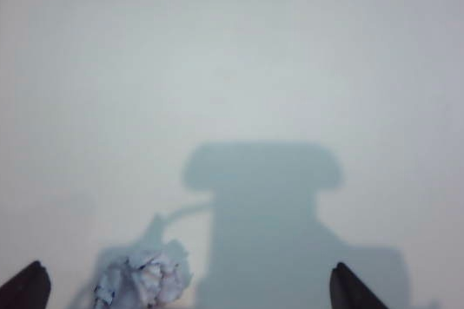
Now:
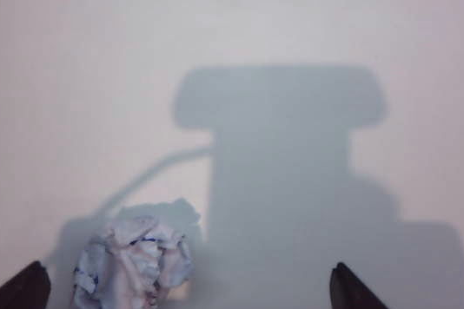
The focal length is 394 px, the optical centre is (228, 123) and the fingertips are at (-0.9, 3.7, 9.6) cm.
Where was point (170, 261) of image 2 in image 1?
[167, 282]
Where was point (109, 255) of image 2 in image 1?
[123, 277]
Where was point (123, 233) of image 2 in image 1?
[135, 260]
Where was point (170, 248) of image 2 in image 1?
[168, 272]
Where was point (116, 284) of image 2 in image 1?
[126, 299]
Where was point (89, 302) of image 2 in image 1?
out of view
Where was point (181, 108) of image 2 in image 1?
[189, 176]
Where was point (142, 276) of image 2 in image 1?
[148, 291]
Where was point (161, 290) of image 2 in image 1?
[159, 305]
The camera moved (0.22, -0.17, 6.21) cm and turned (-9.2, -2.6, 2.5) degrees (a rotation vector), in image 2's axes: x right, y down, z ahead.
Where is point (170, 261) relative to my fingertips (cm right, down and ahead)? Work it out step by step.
In image 1: (167, 282)
Lens distortion: small
With the camera's turn undone = (167, 282) rotated by (9.2, 2.6, -2.5) degrees = (193, 214)
Disparity in y = 214 - 261 = -47 px
Pixels from centre = 214 - 123 = 91 px
Depth = (focal length * move down - pixels from centre * move ahead) / disparity = (394 * (-0.17) - 91 * 6.21) / (-47) = (-66.98 - 565.11) / (-47) = -632.09 / (-47) = 13.4 cm
Right of the camera = (x - centre x) * depth / focal length = (170 - 228) * 13.4 / 394 = -2.0 cm
Down from the camera = (y - centre y) * depth / focal length = (261 - 123) * 13.4 / 394 = 4.7 cm
From the fingertips = (right, down, depth) - fingertips = (-2.0, 4.7, 13.4) - (-0.9, 3.7, 9.6) = (-1.1, 1.0, 3.8) cm
Would the fingertips close on that exact spot? no
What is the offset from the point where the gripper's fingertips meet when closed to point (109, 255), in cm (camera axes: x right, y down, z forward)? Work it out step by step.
In image 1: (123, 277)
Lens distortion: small
With the camera's turn undone = (123, 277) rotated by (9.2, 2.6, -2.5) degrees = (152, 210)
Disparity in y = 210 - 255 = -45 px
Pixels from centre = 210 - 123 = 87 px
Depth = (focal length * move down - pixels from centre * move ahead) / disparity = (394 * (-0.17) - 87 * 6.21) / (-45) = (-66.98 - 540.27) / (-45) = -607.25 / (-45) = 13.5 cm
Right of the camera = (x - centre x) * depth / focal length = (109 - 228) * 13.5 / 394 = -4.1 cm
Down from the camera = (y - centre y) * depth / focal length = (255 - 123) * 13.5 / 394 = 4.5 cm
From the fingertips = (right, down, depth) - fingertips = (-4.1, 4.5, 13.5) - (-0.9, 3.7, 9.6) = (-3.2, 0.8, 3.9) cm
Would the fingertips close on that exact spot? no
